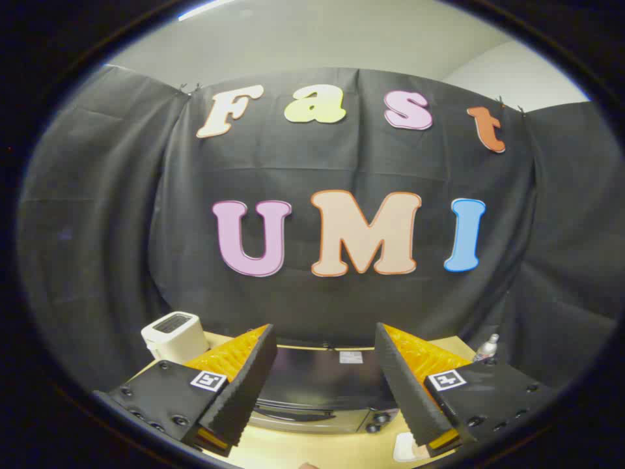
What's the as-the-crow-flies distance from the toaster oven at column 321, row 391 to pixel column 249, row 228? 592 mm
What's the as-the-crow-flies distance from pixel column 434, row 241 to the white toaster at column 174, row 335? 896 mm
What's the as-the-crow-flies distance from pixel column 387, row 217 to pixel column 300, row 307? 458 mm
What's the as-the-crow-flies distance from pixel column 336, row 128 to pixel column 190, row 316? 909 mm
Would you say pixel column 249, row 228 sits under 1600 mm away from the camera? yes
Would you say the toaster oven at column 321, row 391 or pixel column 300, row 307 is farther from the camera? pixel column 300, row 307
